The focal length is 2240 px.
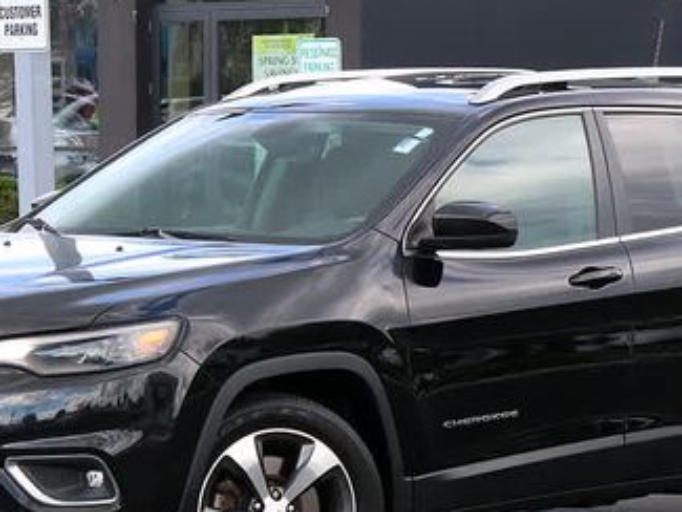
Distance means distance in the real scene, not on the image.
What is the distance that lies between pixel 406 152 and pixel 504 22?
14399 mm

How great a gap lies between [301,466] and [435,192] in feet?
3.61

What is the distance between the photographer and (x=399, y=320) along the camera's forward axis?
7.19m

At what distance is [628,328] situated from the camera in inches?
302

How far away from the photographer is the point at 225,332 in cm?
681

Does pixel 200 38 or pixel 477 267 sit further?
pixel 200 38

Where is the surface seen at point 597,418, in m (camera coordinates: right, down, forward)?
(0.87, 0.55, 7.59)

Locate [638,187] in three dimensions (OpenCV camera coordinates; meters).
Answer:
(1.06, -0.24, 7.95)

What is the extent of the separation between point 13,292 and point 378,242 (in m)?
1.23

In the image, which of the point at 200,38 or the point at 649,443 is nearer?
the point at 649,443

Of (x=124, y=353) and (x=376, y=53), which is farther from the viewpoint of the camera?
(x=376, y=53)

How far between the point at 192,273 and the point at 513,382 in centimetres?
119

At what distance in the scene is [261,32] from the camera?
1025 inches

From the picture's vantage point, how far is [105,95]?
26.9 meters

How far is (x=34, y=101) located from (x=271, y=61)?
1306cm

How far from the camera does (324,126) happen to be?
7.84 meters

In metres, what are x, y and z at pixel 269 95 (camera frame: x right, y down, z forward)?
(-0.27, -0.60, 8.40)

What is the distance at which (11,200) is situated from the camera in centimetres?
2644

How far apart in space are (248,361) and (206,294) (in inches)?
9.5

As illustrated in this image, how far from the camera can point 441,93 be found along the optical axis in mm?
7965

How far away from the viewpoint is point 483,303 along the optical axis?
7373 millimetres
